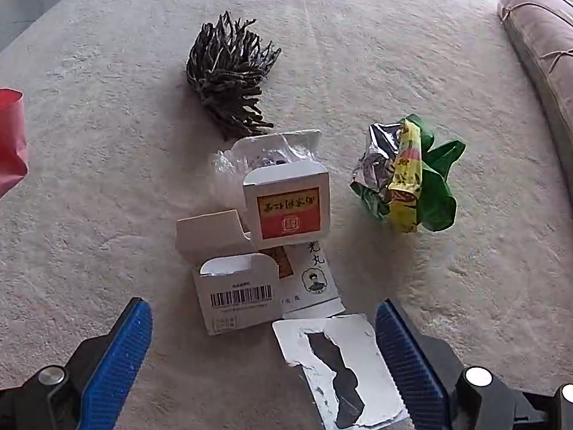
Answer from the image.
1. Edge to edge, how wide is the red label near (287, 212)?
1.3 in
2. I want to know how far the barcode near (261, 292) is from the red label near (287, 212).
2.0 in
